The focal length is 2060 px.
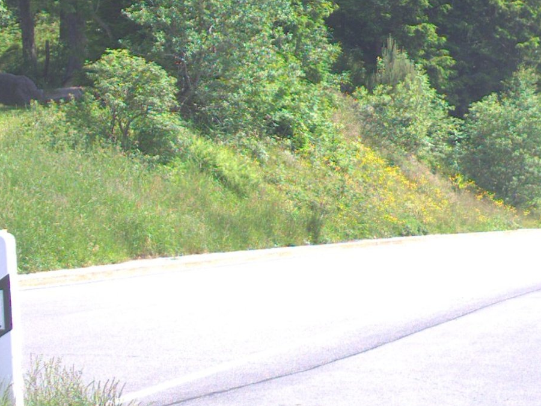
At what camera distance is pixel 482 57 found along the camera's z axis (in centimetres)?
7930

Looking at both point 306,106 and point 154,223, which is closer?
point 154,223

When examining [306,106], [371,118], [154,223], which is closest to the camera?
[154,223]

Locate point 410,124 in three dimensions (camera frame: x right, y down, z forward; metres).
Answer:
(4.44, -2.46, 65.23)

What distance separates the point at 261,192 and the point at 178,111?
3.07 meters

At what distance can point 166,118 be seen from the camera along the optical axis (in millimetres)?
46944

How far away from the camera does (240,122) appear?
5446cm

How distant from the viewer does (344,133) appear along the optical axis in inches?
2318

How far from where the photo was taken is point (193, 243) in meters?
42.3

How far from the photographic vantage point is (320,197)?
174 ft

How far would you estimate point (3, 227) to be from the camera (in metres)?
35.0

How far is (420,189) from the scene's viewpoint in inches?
2419

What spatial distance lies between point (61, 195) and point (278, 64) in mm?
16202

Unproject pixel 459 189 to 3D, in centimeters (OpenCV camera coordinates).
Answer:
(597, -41, 6485)

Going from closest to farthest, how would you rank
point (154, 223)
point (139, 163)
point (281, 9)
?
point (154, 223) → point (139, 163) → point (281, 9)

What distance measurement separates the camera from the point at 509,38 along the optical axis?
259 feet

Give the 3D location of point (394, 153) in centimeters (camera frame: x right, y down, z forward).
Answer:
(378, -150, 6258)

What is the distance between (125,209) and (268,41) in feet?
37.2

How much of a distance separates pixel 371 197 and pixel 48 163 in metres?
15.9

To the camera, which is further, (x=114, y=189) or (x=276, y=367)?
(x=114, y=189)

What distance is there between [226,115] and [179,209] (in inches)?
461

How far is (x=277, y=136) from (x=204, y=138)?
27.2 feet

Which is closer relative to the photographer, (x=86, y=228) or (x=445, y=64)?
(x=86, y=228)
